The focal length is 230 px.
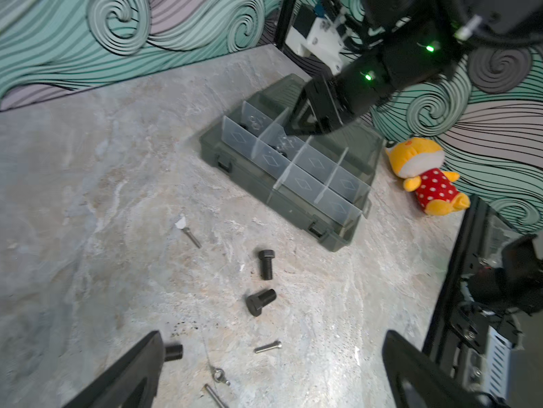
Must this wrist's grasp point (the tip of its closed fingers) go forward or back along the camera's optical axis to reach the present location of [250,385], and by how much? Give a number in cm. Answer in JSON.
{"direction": "forward", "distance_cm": 17.9}

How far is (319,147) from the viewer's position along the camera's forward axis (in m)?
0.49

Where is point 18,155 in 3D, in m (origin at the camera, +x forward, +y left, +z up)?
(0.333, 0.364, 0.066)

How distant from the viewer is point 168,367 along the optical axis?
261mm

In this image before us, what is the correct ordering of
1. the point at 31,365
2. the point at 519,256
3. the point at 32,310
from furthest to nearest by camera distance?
the point at 519,256, the point at 32,310, the point at 31,365

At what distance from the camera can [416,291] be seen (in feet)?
1.35

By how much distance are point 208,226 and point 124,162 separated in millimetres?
171

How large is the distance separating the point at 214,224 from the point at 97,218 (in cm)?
15.9

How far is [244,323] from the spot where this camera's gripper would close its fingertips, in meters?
0.24

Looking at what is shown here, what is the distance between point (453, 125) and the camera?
0.58 m

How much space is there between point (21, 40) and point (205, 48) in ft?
1.14

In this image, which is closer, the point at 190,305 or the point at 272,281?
the point at 190,305

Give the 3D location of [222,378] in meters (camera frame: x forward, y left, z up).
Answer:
(0.266, 0.058, -0.192)

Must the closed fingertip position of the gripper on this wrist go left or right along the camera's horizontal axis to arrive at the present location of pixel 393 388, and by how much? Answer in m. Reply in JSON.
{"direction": "right", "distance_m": 0.045}

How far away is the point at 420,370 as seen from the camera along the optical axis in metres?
0.07

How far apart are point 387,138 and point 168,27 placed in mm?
633

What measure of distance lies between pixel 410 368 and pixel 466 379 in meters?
0.43

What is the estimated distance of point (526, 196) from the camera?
55.4cm

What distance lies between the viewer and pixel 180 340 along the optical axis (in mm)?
277

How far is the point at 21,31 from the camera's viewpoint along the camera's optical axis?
34.5 cm

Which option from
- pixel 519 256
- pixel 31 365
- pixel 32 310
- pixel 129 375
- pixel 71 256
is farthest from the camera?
pixel 519 256

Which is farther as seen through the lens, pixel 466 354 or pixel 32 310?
pixel 466 354

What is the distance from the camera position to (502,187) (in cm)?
57.7

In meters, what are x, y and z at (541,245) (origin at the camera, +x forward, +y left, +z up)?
(0.351, -0.421, -0.061)

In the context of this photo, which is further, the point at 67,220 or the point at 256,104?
the point at 256,104

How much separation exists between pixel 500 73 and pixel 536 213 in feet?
1.09

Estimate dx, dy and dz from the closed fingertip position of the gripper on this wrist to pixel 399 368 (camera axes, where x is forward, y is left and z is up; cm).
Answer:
(-1.4, -4.5, -0.3)
